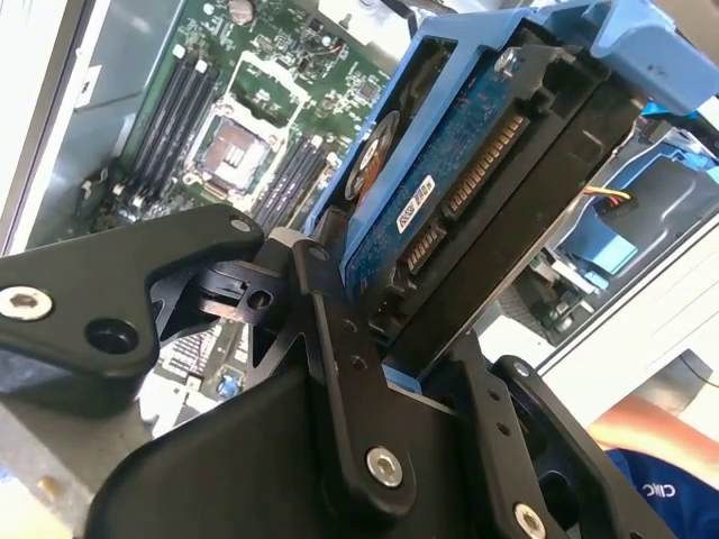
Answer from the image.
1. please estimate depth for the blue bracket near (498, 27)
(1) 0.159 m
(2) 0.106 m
(2) 0.106 m
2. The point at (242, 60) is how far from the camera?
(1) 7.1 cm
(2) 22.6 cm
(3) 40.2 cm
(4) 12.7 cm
(3) 40.2 cm
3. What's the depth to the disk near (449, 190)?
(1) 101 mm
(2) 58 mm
(1) 101 mm
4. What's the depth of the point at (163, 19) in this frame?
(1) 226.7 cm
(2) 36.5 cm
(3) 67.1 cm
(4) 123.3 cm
(2) 36.5 cm
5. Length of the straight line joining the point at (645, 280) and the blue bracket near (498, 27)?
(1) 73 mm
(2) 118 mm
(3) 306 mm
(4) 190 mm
(3) 306 mm
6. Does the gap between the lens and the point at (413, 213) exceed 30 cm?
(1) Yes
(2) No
(2) No
